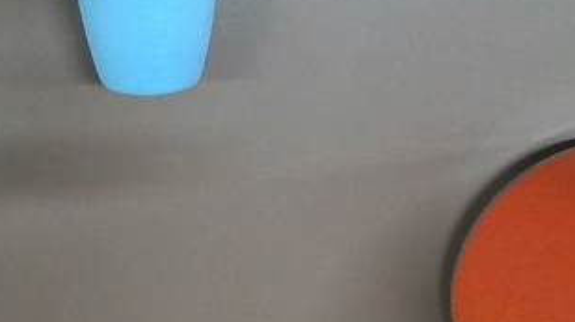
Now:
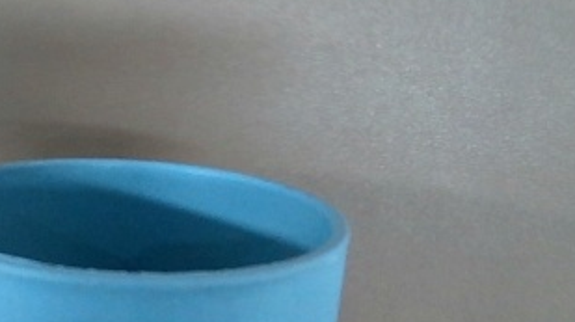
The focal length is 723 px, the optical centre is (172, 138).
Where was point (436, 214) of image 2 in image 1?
out of view
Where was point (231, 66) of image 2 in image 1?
out of view
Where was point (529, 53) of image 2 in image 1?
out of view
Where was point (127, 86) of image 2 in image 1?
out of view
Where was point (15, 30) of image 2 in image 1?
out of view
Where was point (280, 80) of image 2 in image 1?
out of view
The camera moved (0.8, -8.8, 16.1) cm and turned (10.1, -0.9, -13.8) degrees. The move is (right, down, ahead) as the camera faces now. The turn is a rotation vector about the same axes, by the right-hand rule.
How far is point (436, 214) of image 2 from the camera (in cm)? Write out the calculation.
In image 1: out of view, so can't triangulate
Depth by eye ≈ 22.7 cm
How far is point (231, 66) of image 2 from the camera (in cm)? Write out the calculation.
In image 1: out of view, so can't triangulate
Depth by eye ≈ 22.5 cm
